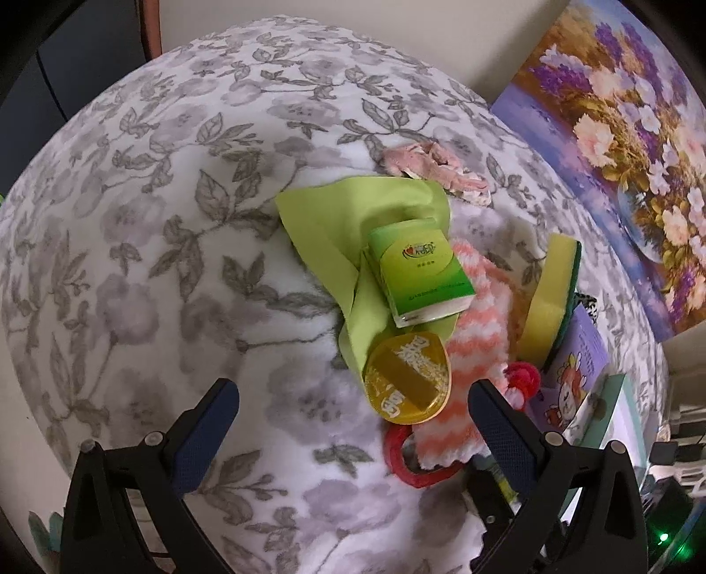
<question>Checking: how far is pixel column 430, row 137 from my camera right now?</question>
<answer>Around 24.1 centimeters.</answer>
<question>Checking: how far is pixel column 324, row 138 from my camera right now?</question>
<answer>Around 21.0 centimeters.</answer>
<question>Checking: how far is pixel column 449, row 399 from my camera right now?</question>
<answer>Around 13.6 centimeters.</answer>
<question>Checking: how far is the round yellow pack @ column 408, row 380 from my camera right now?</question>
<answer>Around 13.5 centimeters.</answer>
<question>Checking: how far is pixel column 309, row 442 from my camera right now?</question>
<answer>Around 14.9 centimeters.</answer>
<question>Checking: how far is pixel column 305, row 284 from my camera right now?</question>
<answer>Around 17.4 centimeters.</answer>
